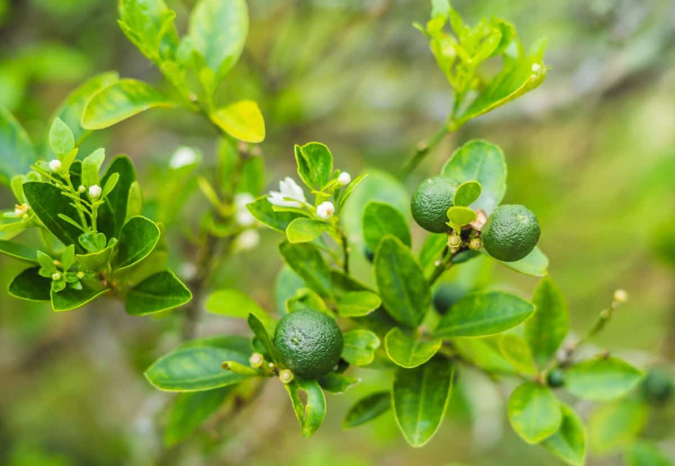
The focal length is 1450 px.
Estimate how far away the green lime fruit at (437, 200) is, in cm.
51.4
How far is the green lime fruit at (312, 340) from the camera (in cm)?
51.4
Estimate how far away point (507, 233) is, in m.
0.496
